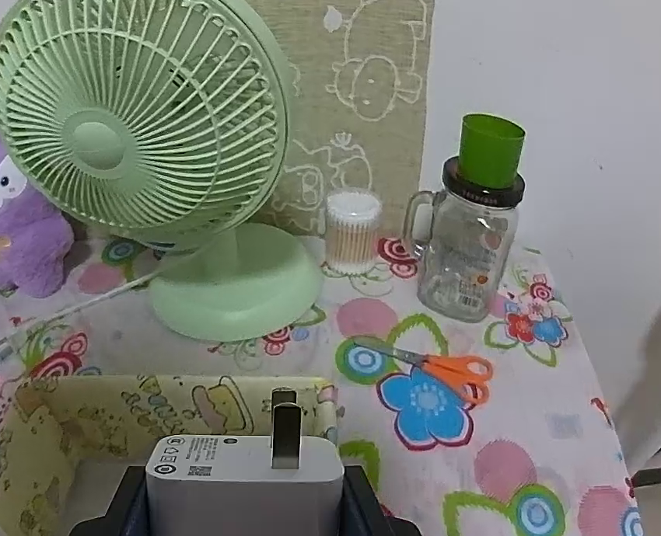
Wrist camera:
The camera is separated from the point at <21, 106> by 25 centimeters.
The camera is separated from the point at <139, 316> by 44 centimeters.
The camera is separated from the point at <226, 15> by 23 centimeters.
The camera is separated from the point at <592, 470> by 32 centimeters.
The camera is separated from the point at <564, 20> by 41 centimeters.
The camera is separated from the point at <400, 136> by 50 centimeters.
